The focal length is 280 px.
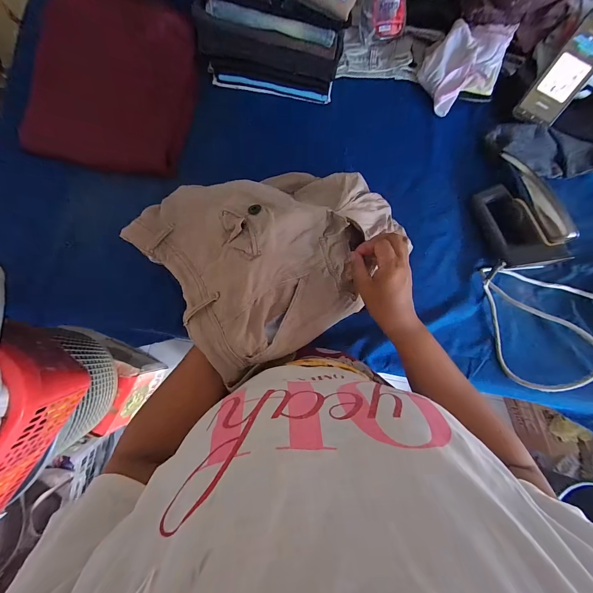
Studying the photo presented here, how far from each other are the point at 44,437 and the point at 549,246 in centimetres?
100.8

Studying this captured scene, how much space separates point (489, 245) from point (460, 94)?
309 millimetres

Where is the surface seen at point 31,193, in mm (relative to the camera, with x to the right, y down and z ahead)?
(-447, -173, 466)

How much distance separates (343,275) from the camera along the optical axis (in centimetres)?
41.7

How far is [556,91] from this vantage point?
532mm

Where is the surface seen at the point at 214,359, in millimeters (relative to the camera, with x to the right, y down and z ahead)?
(-93, 72, 315)

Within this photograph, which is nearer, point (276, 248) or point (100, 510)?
point (100, 510)

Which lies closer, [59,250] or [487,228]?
[59,250]

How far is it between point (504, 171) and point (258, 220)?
505mm

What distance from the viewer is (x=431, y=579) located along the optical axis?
0.416 ft

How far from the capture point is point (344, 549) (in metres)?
0.13

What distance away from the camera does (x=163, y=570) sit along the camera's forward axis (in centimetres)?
13.2

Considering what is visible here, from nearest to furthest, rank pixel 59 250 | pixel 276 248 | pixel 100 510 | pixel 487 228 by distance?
pixel 100 510 → pixel 276 248 → pixel 59 250 → pixel 487 228

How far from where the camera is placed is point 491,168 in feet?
1.77

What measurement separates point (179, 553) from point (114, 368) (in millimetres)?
954

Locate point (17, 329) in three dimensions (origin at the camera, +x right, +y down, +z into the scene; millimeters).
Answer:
(-542, 63, 536)

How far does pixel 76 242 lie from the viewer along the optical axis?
1.585 ft

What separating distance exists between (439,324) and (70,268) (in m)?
0.67

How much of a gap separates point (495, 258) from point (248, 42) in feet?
1.94

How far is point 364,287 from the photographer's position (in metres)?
0.35

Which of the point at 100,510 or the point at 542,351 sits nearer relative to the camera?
the point at 100,510

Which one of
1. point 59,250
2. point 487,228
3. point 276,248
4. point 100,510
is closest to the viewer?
point 100,510

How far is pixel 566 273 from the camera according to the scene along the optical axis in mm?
555
